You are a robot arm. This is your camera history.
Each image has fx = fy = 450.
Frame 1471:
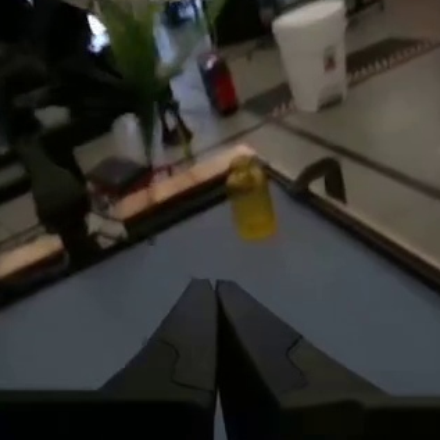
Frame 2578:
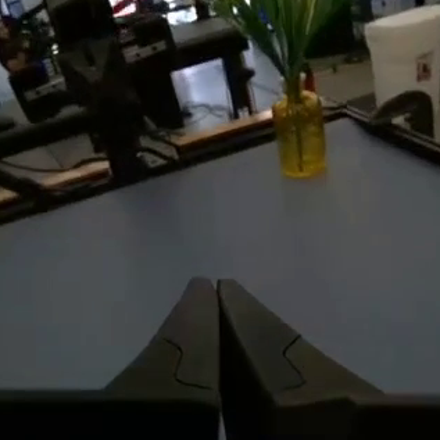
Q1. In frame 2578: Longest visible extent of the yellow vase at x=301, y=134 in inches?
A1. 4.0

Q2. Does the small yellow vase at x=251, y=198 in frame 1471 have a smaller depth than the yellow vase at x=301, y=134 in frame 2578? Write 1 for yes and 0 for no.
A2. 0

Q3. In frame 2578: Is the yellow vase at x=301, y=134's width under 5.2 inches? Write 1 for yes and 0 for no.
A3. 1

